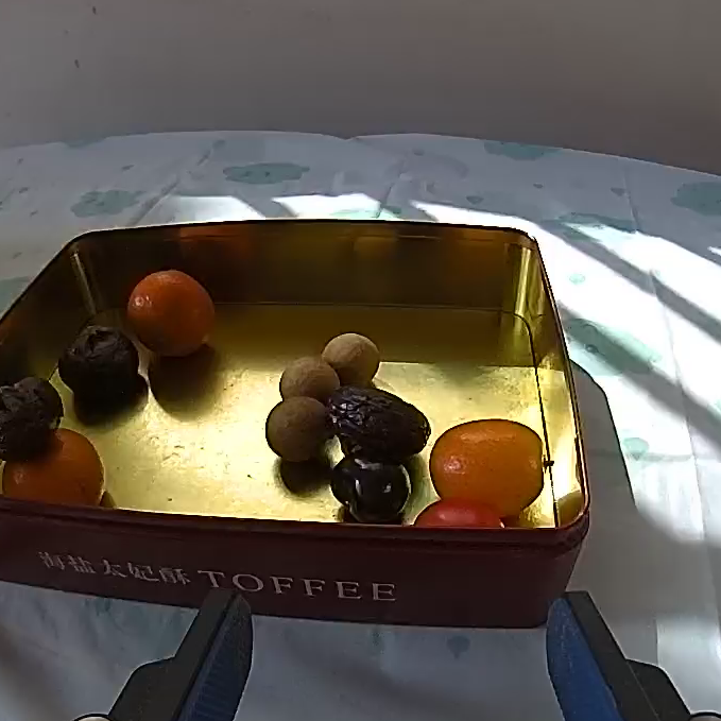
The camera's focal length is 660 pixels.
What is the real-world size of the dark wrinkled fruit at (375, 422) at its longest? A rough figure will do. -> ~4 cm
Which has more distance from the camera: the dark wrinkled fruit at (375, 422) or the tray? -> the tray
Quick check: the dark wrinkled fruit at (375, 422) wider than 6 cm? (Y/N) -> N
